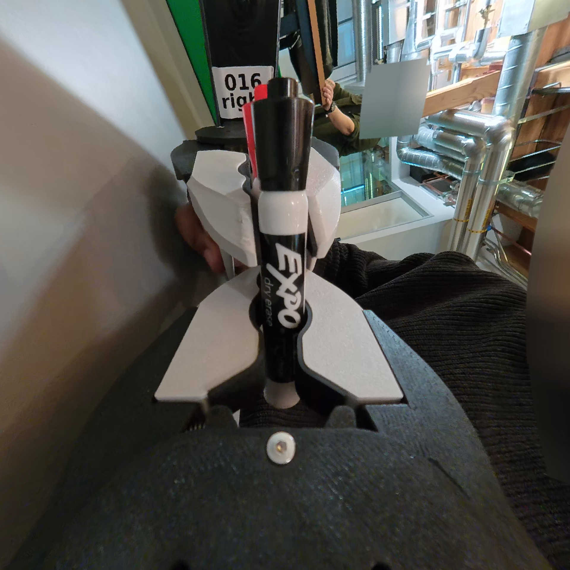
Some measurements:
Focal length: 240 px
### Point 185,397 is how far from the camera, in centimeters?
6.4

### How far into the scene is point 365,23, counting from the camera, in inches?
155.2

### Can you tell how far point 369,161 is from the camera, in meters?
4.963

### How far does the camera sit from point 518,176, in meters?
2.420

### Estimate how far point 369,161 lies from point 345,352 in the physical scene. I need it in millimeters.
5789

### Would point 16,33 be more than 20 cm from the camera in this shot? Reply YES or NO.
NO

